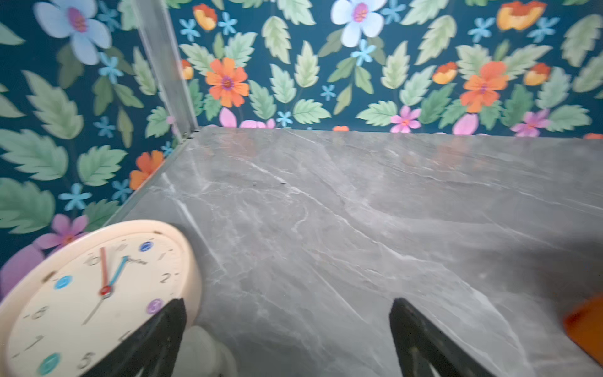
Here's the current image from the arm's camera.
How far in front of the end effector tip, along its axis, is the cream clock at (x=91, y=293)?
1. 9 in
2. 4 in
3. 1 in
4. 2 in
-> 4
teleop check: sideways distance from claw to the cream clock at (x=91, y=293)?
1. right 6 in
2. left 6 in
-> 2
